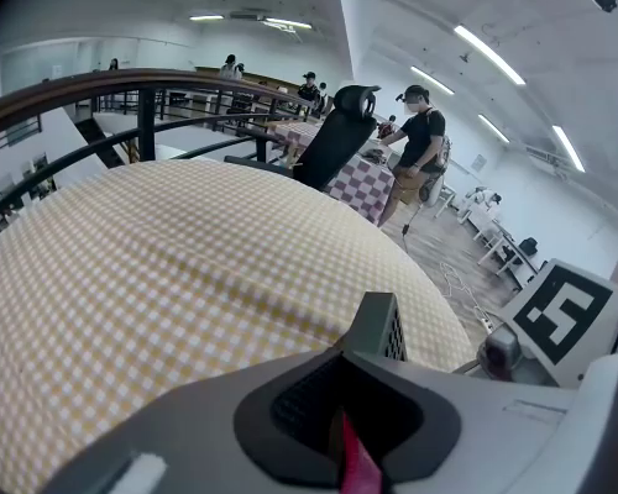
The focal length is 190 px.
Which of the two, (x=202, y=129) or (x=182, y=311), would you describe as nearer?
(x=182, y=311)

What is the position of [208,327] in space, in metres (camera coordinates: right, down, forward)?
(-0.130, 0.099, 0.214)

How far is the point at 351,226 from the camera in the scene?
493 millimetres

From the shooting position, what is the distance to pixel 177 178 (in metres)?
0.420

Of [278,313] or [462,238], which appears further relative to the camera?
[462,238]

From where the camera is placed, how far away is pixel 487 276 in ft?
8.516

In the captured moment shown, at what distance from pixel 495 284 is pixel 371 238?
3933mm

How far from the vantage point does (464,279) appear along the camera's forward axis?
7.317ft

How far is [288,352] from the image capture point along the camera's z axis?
8.59 inches

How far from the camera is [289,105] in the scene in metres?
3.247

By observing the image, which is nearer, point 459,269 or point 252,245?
point 252,245

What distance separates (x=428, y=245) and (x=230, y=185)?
3141 mm

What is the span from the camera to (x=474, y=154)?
15.548 feet

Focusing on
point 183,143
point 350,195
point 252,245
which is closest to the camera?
point 252,245

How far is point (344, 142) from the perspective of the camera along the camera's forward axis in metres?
0.828

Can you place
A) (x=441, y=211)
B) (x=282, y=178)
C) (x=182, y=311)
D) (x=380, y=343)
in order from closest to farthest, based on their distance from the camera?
(x=380, y=343) < (x=182, y=311) < (x=282, y=178) < (x=441, y=211)

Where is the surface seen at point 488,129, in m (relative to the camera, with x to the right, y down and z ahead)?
(5.902, -4.267, 4.034)

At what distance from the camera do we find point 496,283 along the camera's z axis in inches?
98.18

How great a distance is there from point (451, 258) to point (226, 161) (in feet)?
11.203

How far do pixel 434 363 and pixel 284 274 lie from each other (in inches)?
12.07

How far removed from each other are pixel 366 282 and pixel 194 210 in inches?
14.73

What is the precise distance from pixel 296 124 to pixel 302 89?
531.7cm

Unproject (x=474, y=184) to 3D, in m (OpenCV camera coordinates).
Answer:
(5.971, -2.467, 5.146)
